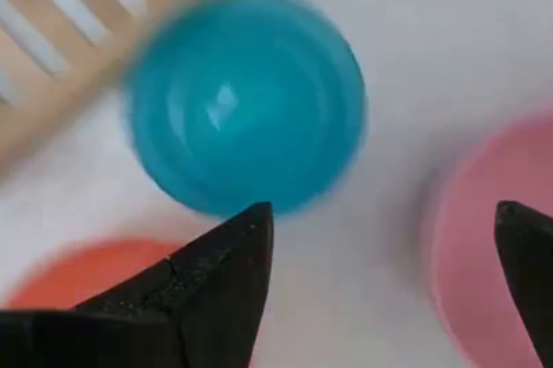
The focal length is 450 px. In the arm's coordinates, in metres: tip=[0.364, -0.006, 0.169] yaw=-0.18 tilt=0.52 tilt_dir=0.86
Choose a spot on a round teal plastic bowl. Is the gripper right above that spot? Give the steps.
Round teal plastic bowl: at (244, 99)
Going straight down, the gripper lands at: (293, 202)
Offset right in the image ≈ -0.025 m
Offset up in the image ≈ 0.060 m
Image right, in the arm's axes = (cos(yaw), sin(yaw)) = (cos(-0.18), sin(-0.18)) = (0.984, -0.179)
Image up, in the arm's axes = (-sin(yaw), cos(yaw)) = (0.179, 0.984)
Move = offset right × image right + offset up × image up = -0.025 × (0.984, -0.179) + 0.060 × (0.179, 0.984) = (-0.014, 0.064) m
New position = tip + move = (0.364, -0.006) + (-0.014, 0.064) = (0.350, 0.058) m
Length of the move = √((-0.014)² + 0.064²) = 0.066 m
Lined up (within 0.02 m)? 0.066 ≥ 0.02, so no
